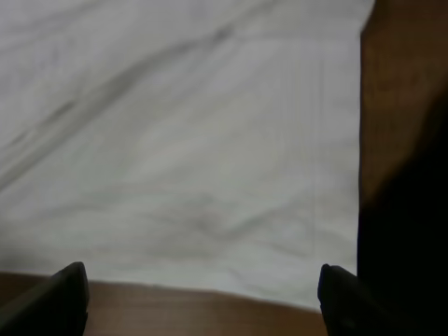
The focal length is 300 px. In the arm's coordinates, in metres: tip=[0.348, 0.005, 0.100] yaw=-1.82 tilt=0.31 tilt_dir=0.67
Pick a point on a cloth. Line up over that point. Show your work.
Cloth: at (136, 124)
Where the gripper would land: (253, 180)
Error right in the picture: about -0.084 m
Error up in the picture: about 0.034 m
Picture right, in the arm's axes = (cos(yaw), sin(yaw)) = (cos(-1.82), sin(-1.82)) = (-0.247, -0.969)
Picture up, in the arm's axes = (-sin(yaw), cos(yaw)) = (0.969, -0.247)
Move = error right * picture right + error up * picture up = -0.084 * (-0.247, -0.969) + 0.034 * (0.969, -0.247) = (0.054, 0.073) m
New position = tip + move = (0.348, 0.005) + (0.054, 0.073) = (0.402, 0.078) m
Distance to move = sqrt(0.054^2 + 0.073^2) = 0.091 m
Already lined up (within 0.02 m)? 0.091 >= 0.02, so no
